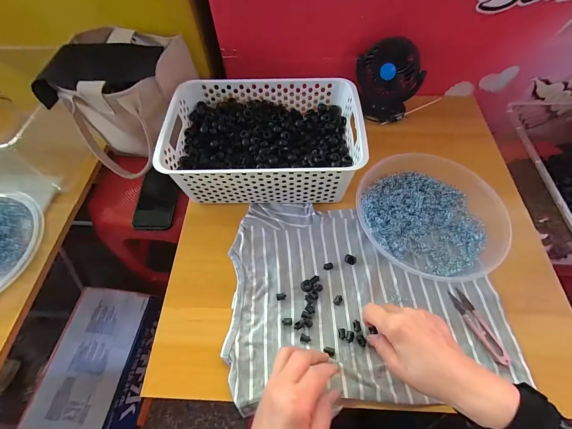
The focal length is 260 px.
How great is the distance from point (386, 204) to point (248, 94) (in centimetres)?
31.6

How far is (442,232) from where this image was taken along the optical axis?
433 mm

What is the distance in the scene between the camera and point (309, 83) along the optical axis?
472mm

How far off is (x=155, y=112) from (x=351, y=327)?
482 millimetres

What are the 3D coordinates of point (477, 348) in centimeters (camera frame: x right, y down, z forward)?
(25.8, 18.0, 35.6)

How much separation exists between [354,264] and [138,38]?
0.57m

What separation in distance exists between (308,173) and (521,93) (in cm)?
57.1

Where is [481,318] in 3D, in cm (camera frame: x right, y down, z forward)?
(27.5, 14.7, 37.3)

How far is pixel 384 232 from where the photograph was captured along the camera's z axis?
0.42 meters

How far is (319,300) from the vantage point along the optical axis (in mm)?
390

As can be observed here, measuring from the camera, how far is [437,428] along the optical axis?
16.88 inches

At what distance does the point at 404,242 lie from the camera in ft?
1.38

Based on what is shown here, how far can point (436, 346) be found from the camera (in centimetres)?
27.6

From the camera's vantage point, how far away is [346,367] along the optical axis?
34.7cm

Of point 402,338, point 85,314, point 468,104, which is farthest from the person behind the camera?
point 85,314

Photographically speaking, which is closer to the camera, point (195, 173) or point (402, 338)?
point (402, 338)

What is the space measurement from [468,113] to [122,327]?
1008mm

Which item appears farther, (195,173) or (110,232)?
(110,232)

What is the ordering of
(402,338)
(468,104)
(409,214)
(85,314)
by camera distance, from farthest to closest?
(85,314) → (468,104) → (409,214) → (402,338)

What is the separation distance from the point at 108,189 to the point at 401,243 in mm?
620

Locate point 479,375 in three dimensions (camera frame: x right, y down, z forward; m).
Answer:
(0.191, 0.159, 0.262)

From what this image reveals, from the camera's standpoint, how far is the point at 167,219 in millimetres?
547

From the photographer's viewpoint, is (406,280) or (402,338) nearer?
(402,338)
